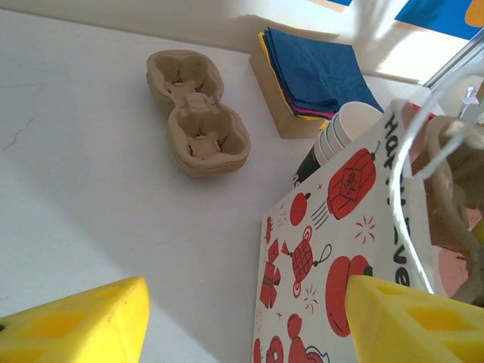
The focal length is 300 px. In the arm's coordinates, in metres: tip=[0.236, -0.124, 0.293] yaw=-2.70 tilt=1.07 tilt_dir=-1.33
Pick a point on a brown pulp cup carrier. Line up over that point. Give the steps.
Brown pulp cup carrier: pixel (209, 140)
Going straight down, the gripper lands at: (158, 351)
Gap right in the picture ≈ 0.029 m
Gap up in the picture ≈ 0.272 m
Picture right, in the arm's axes = (cos(yaw), sin(yaw)) = (cos(-2.70), sin(-2.70)) = (-0.904, -0.427)
Picture up, in the arm's axes = (-sin(yaw), cos(yaw)) = (0.427, -0.904)
Move = gap right · picture right + gap up · picture up = 0.029 · (-0.904, -0.427) + 0.272 · (0.427, -0.904) = (0.090, -0.258) m
Target = tip + move = (0.236, -0.124) + (0.090, -0.258) = (0.326, -0.382) m
Length of the move = √(0.090² + (-0.258)²) = 0.273 m
Lined up already (within 0.02 m)? 0.273 ≥ 0.02, so no
